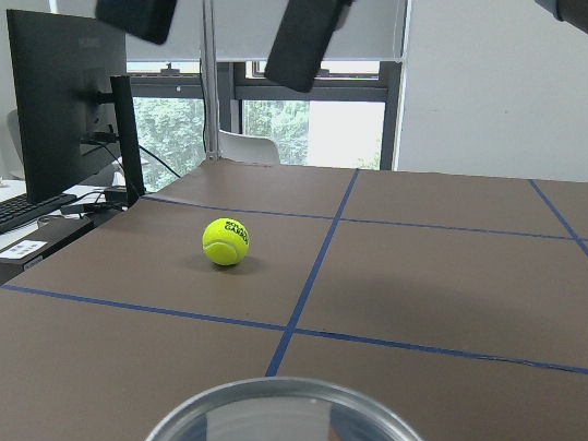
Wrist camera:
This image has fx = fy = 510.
the ball at (226,239) width estimate ... 6.4 centimeters.
the monitor at (76,117) camera range ... 100.2 centimeters.
the ball at (226,239) z distance from camera ... 71.1 centimeters.
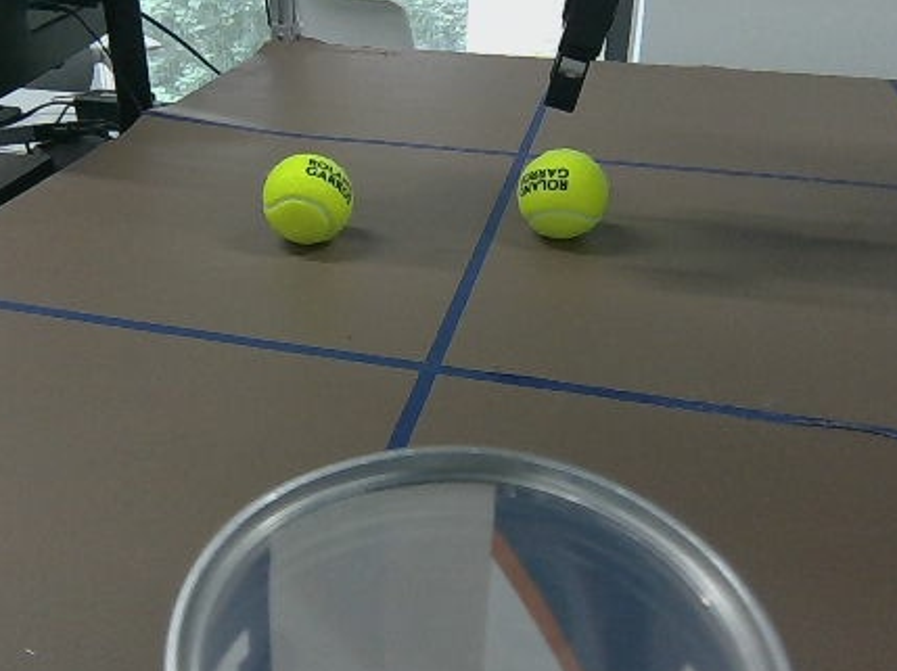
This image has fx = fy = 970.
the ball at (563,184) camera range ... 71.4 centimeters.
